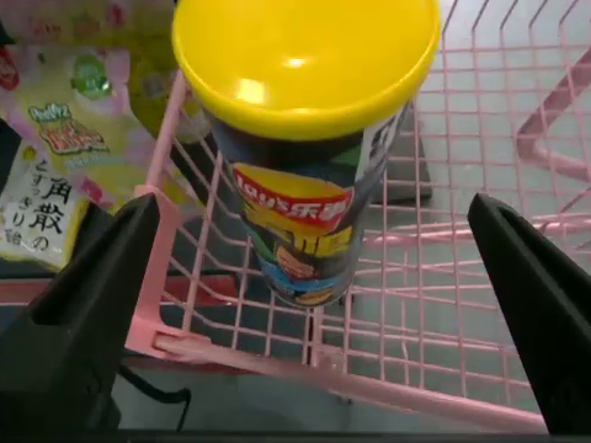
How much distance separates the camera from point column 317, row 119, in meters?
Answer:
It's roughly 0.092 m from the lens.
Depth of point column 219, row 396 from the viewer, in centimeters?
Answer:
The camera is 86.0 cm from point column 219, row 396.
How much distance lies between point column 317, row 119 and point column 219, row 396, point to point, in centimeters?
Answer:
Straight line: 88.2 cm.
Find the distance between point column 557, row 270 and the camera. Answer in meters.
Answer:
It's 0.093 m away.
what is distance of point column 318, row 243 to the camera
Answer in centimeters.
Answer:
Looks like 15.7 cm.
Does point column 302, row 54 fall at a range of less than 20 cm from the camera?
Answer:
yep
